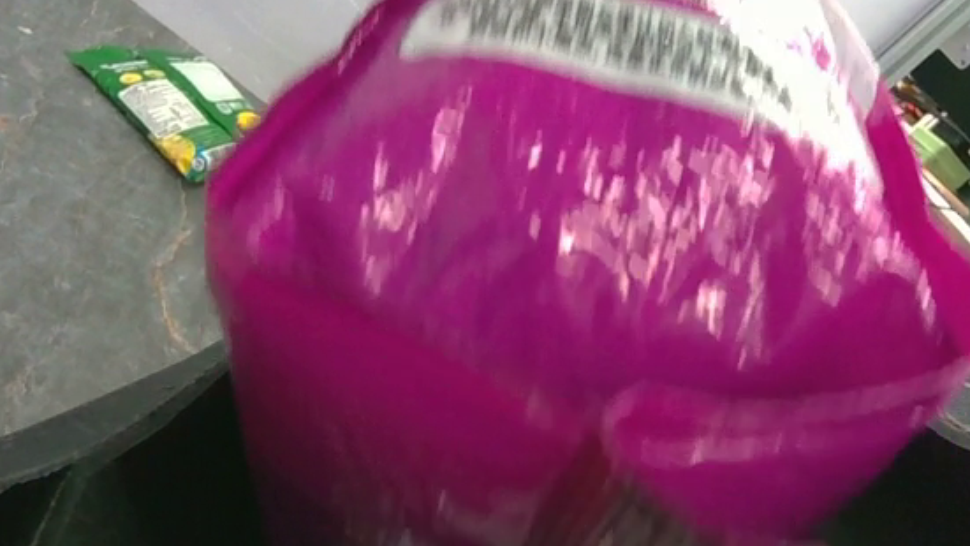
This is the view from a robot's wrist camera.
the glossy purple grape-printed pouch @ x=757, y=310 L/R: Right.
